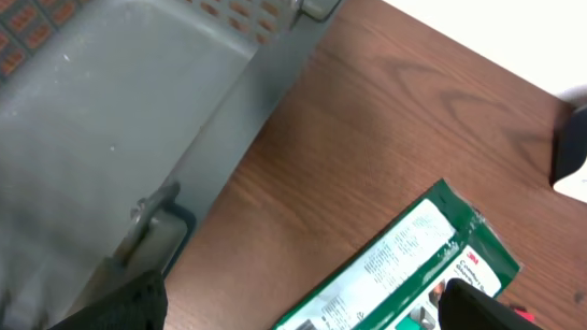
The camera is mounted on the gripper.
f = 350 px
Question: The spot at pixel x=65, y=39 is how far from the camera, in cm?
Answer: roughly 38.0 centimeters

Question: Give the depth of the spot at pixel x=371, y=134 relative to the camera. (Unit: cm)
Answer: roughly 43.8 centimeters

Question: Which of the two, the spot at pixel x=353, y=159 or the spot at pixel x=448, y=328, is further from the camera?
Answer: the spot at pixel x=353, y=159

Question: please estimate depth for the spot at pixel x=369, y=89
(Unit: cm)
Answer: roughly 45.8 centimeters

